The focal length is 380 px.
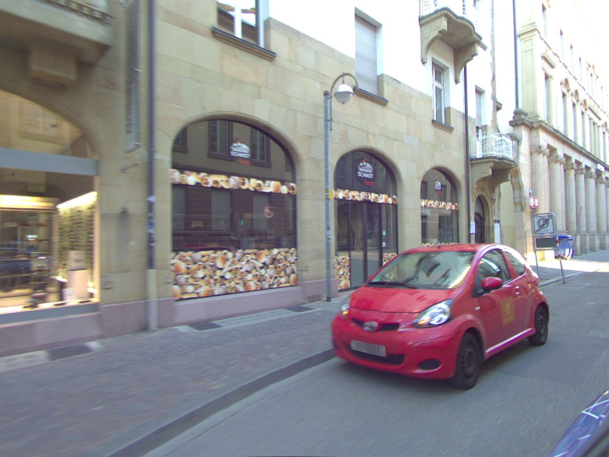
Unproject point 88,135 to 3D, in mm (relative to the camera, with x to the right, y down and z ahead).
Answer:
(-3206, -1327, 5476)

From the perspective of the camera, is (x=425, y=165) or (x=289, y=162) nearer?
(x=289, y=162)

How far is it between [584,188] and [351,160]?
24.7 m

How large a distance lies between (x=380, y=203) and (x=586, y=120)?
28.2m

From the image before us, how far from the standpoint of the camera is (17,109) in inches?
231

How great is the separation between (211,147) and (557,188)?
877 inches

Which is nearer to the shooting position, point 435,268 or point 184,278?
point 435,268

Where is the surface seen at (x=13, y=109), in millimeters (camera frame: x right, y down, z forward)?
(-4637, -1832, 5835)

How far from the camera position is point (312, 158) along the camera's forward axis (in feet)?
28.1

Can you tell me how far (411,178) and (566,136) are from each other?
18028 mm

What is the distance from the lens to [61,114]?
5.26m

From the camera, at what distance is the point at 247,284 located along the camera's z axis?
7.47 m

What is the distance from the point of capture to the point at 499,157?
14165 mm

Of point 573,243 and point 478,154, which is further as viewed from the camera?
point 573,243

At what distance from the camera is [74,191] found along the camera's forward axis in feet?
25.3

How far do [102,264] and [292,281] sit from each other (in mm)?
3897

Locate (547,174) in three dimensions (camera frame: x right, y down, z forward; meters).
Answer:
(13.24, -2.84, 21.11)

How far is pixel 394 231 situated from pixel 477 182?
525 centimetres

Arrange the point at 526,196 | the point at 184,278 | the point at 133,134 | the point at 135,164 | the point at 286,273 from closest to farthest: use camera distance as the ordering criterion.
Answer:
1. the point at 135,164
2. the point at 133,134
3. the point at 184,278
4. the point at 286,273
5. the point at 526,196

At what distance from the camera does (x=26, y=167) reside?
5014 mm

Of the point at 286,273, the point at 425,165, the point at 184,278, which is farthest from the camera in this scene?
the point at 425,165

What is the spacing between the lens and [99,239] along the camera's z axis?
5.57 metres

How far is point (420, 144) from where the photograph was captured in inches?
469
